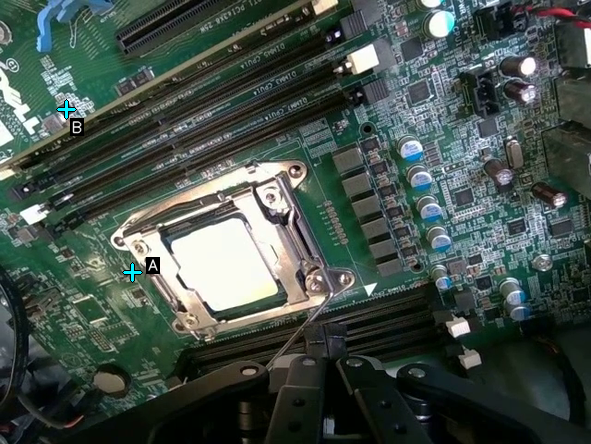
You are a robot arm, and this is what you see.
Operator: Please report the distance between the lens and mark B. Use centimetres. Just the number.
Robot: 15.0
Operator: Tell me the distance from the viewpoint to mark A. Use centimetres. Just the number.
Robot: 18.5
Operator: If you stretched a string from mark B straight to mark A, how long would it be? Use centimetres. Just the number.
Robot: 8.1
